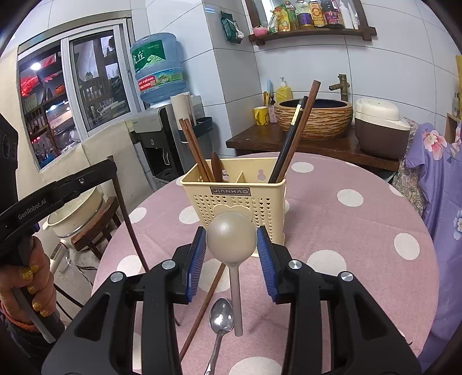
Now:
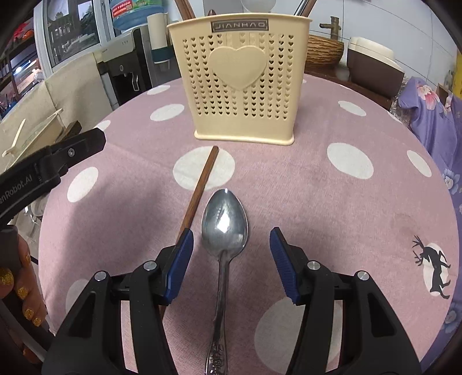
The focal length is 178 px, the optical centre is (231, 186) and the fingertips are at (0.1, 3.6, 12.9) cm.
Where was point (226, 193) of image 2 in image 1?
[225, 302]
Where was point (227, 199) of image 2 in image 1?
[225, 305]
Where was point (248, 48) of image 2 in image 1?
[238, 207]
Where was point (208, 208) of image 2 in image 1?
[213, 307]
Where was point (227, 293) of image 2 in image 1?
[219, 351]
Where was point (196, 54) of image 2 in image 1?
[204, 206]
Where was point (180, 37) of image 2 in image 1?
[191, 192]
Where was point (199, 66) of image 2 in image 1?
[208, 212]
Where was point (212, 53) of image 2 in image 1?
[214, 207]
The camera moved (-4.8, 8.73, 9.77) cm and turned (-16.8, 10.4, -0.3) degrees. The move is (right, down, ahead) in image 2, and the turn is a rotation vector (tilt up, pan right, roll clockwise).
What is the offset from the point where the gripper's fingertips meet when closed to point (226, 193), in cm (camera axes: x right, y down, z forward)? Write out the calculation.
In image 1: (225, 302)
Lens distortion: too large to triangulate
Estimated depth ≈ 14.2 cm
Right of the camera = (x - centre x) * depth / focal length = (226 - 231) * 14.2 / 178 = -0.4 cm
Down from the camera = (y - centre y) * depth / focal length = (193 - 186) * 14.2 / 178 = 0.6 cm
From the fingertips = (right, down, depth) - fingertips = (-0.4, 0.6, 14.2) - (0.1, 3.6, 12.9) = (-0.5, -3.0, 1.3) cm
Between the fingers? no
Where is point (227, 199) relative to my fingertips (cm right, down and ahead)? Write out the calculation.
In image 1: (225, 305)
Lens distortion: too large to triangulate
Estimated depth ≈ 13.9 cm
Right of the camera = (x - centre x) * depth / focal length = (227 - 231) * 13.9 / 178 = -0.3 cm
Down from the camera = (y - centre y) * depth / focal length = (199 - 186) * 13.9 / 178 = 1.0 cm
From the fingertips = (right, down, depth) - fingertips = (-0.3, 1.0, 13.9) - (0.1, 3.6, 12.9) = (-0.4, -2.6, 1.0) cm
Between the fingers? no
